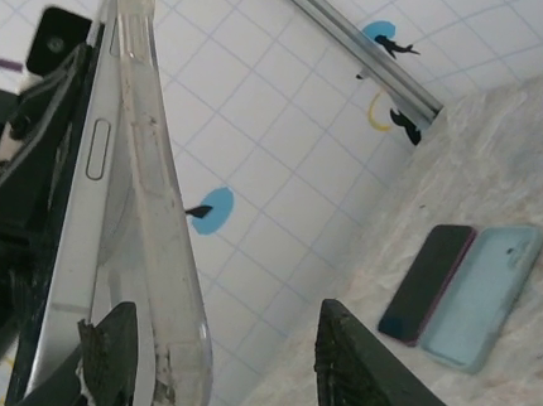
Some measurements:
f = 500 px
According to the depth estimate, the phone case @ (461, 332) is 457 millimetres from the camera.
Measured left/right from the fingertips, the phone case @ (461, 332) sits 221 millimetres right.
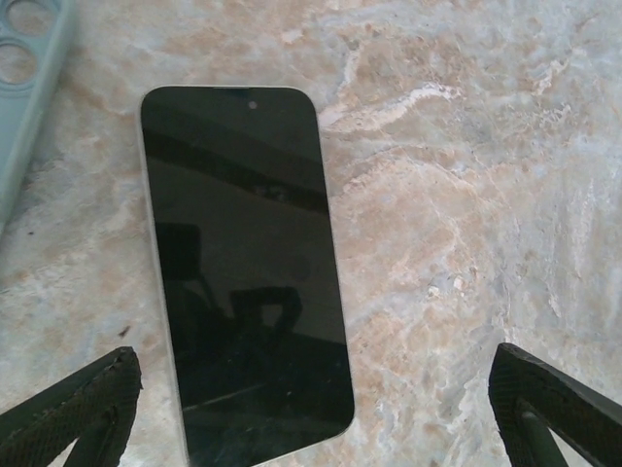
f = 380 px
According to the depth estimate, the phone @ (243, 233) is 147 millimetres from the camera.
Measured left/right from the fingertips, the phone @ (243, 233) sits 27 millimetres left.
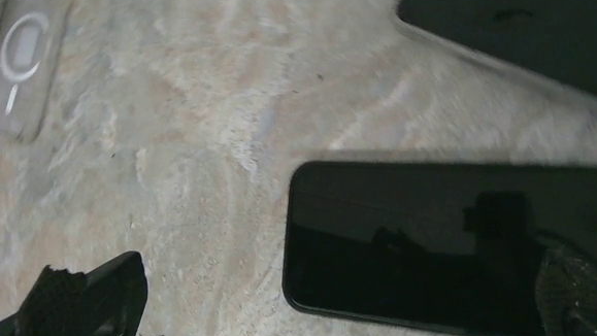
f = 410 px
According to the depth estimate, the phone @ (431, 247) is 178 millimetres from the camera.
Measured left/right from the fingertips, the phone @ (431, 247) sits 40 millimetres right.
